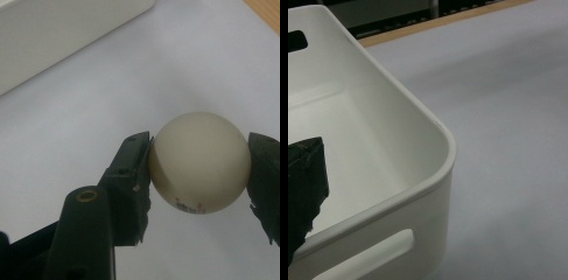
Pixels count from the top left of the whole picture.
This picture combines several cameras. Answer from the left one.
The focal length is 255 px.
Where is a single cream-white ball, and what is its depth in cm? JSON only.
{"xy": [201, 161], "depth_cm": 8.7}
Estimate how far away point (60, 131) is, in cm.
25.0
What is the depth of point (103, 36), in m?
0.284
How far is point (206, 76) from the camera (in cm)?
28.8
